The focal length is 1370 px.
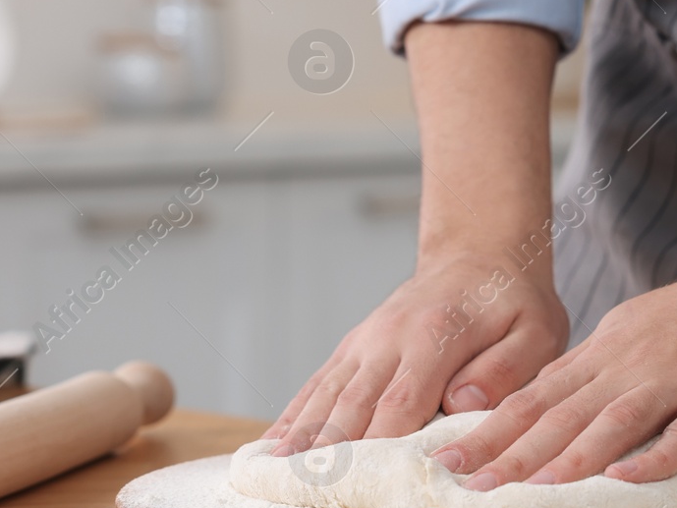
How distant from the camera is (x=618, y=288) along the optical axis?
1129mm

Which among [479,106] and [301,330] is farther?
[301,330]

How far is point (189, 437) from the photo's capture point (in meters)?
1.08

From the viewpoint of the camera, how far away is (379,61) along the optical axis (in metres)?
3.21

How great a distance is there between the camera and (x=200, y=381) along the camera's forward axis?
247 cm

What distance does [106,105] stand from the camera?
9.35 feet

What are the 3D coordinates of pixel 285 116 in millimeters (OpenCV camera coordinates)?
(-113, -301, 3038)

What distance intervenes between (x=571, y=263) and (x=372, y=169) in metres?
1.31

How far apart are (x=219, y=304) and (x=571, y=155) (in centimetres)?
128

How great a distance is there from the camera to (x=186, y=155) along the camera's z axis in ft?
7.70

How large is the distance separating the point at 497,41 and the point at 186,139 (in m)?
1.38

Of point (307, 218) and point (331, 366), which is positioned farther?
point (307, 218)

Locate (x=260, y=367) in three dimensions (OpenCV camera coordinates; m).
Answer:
(-0.14, 0.20, 2.49)

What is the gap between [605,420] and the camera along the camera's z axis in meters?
0.75

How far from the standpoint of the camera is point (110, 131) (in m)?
2.59

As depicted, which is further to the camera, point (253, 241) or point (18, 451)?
point (253, 241)

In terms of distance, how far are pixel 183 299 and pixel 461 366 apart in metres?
1.54

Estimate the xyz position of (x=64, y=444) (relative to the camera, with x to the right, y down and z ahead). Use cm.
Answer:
(-18, 13, 93)

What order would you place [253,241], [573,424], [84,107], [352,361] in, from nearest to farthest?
[573,424] < [352,361] < [253,241] < [84,107]

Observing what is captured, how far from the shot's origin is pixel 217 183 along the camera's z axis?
238cm

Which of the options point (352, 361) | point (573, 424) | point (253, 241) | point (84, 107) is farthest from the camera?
point (84, 107)

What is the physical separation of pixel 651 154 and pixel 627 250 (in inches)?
3.2

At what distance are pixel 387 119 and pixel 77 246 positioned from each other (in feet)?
2.95
